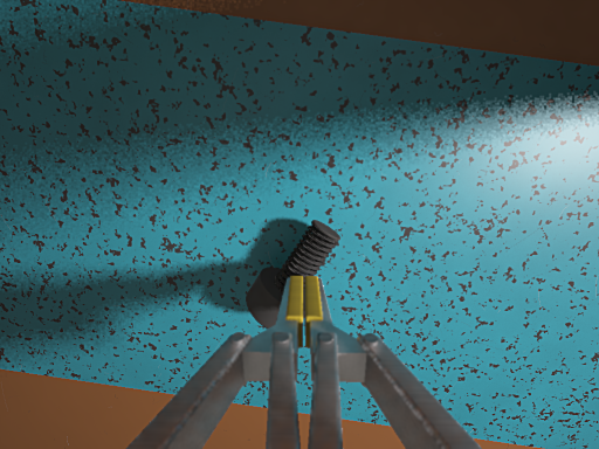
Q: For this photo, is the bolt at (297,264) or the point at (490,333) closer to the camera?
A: bolt at (297,264)
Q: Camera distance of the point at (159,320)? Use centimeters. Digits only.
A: 18.3
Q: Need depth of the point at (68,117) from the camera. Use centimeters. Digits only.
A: 14.9
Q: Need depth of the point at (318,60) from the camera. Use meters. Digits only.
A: 0.136
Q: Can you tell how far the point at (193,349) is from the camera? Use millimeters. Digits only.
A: 188
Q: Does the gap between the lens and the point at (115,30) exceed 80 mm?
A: yep
